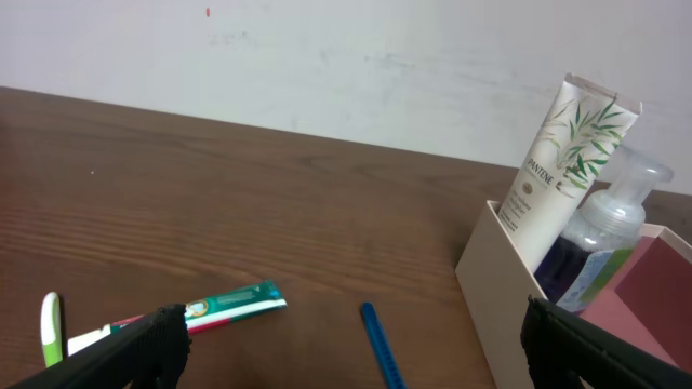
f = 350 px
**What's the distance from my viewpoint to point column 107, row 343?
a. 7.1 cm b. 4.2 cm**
a

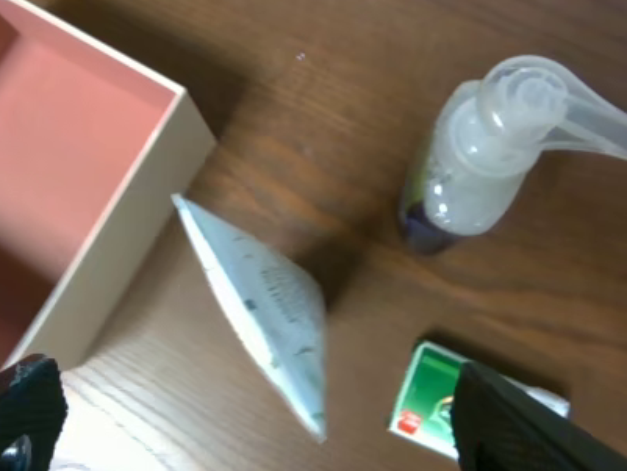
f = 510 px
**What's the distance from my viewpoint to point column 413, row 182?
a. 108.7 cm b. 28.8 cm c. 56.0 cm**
b

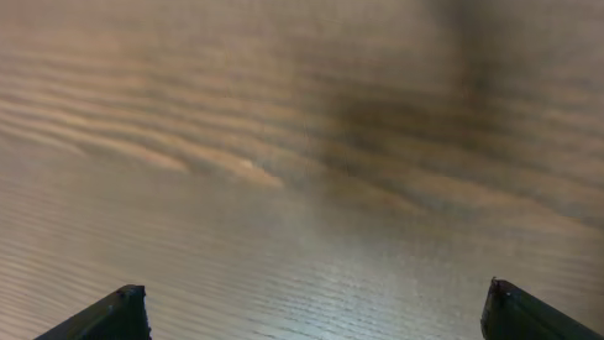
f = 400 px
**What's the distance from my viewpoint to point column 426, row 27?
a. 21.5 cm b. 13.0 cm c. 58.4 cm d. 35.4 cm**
a

